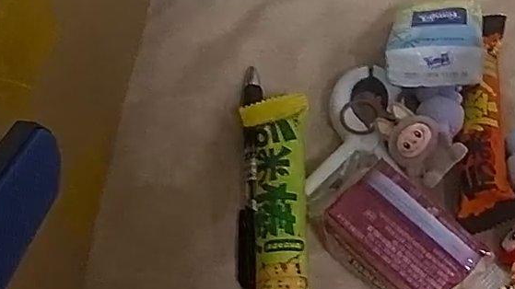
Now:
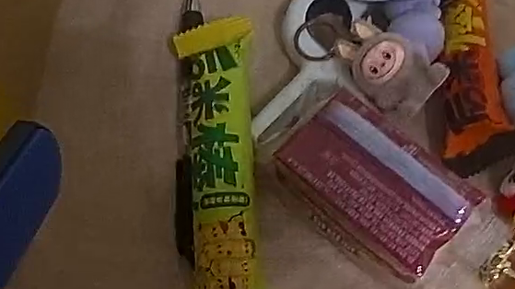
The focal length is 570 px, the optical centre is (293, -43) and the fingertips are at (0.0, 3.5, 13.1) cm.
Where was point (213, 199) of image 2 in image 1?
[275, 244]
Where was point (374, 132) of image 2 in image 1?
[405, 196]
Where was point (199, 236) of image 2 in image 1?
[262, 274]
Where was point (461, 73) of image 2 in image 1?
[476, 149]
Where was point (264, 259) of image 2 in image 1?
out of view
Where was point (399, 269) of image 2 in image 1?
out of view
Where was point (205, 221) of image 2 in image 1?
[268, 261]
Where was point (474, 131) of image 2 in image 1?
[483, 197]
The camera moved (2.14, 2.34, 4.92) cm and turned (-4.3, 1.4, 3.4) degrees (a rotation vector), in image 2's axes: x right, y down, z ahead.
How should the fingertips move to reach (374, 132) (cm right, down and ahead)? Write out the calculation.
In image 1: (405, 196)
Lens distortion: too large to triangulate
Depth by eye ~ 19.0 cm
Right of the camera ~ 2.8 cm
Down from the camera ~ 6.1 cm
Offset = (right, down, depth) - fingertips = (2.8, 6.1, 19.0) - (0.0, 3.5, 13.1) = (2.8, 2.6, 5.9) cm
Is that point where the fingertips would close? no
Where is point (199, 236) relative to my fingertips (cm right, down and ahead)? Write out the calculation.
In image 1: (262, 274)
Lens distortion: too large to triangulate
Depth by eye ~ 18.5 cm
Right of the camera ~ -3.4 cm
Down from the camera ~ 10.0 cm
Offset = (right, down, depth) - fingertips = (-3.4, 10.0, 18.5) - (0.0, 3.5, 13.1) = (-3.4, 6.5, 5.4) cm
Is that point where the fingertips would close? no
